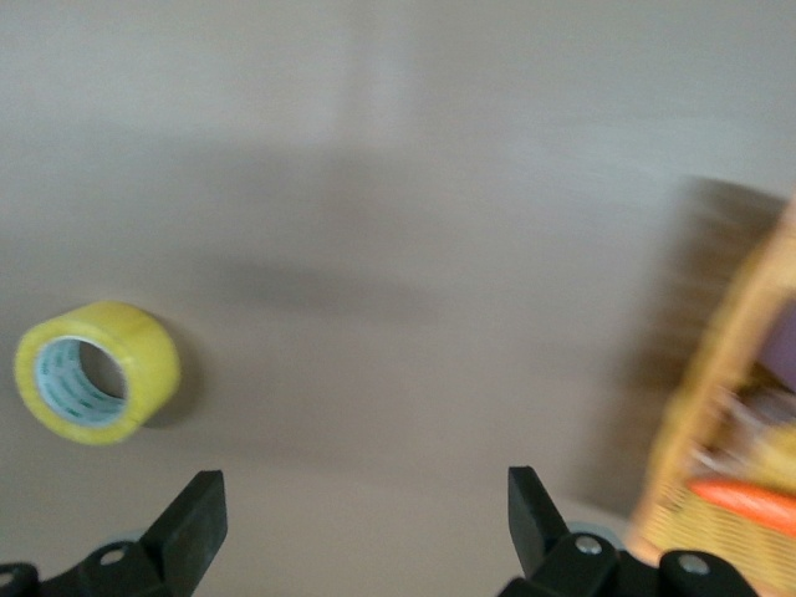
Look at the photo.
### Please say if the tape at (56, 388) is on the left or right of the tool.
left

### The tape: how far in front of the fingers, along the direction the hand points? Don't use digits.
one hundred ninety-eight millimetres

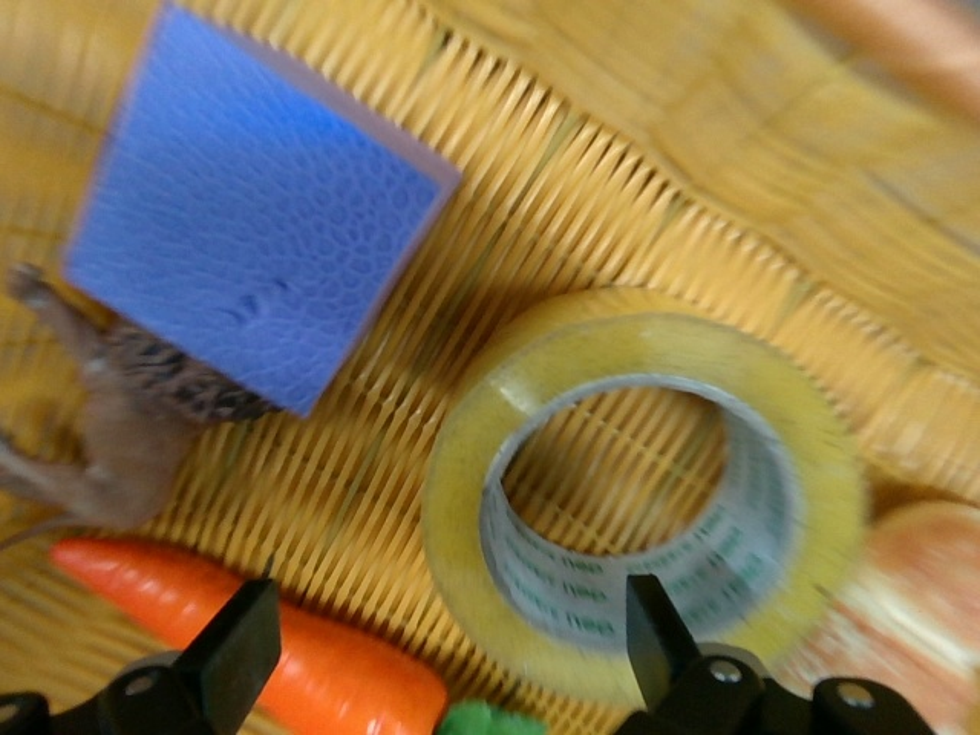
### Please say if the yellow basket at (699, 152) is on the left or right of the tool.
right

